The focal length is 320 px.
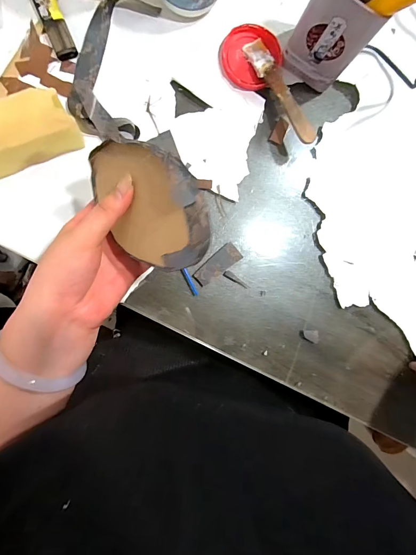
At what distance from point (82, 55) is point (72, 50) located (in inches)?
0.44

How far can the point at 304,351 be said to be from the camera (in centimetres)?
39.9

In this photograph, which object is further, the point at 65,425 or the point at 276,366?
the point at 276,366

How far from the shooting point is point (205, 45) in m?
0.368

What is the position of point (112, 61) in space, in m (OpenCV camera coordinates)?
(-0.105, -0.239, 0.354)

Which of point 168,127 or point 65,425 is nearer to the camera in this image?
point 65,425

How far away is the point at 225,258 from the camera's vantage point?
379mm

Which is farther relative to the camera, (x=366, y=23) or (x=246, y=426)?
(x=366, y=23)

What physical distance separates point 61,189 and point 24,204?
0.041 metres

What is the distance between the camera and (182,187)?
23.6cm

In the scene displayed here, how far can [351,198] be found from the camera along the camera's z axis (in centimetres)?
40.5

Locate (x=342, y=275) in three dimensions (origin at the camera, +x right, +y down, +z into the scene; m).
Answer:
(0.170, -0.003, 0.404)

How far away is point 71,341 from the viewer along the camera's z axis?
0.278 meters

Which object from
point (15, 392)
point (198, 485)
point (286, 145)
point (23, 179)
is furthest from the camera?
point (286, 145)

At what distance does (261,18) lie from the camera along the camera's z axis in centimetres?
37.3

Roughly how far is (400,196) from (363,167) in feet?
0.212

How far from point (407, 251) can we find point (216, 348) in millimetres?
282

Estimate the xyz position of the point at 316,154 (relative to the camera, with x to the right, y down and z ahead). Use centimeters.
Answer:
(13.4, -15.2, 39.6)

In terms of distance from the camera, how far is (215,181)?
374 millimetres

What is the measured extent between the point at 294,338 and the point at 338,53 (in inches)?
12.50

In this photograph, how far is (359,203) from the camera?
1.340 feet

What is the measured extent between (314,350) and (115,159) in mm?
313

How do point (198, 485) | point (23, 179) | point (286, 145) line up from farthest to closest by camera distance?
1. point (286, 145)
2. point (23, 179)
3. point (198, 485)
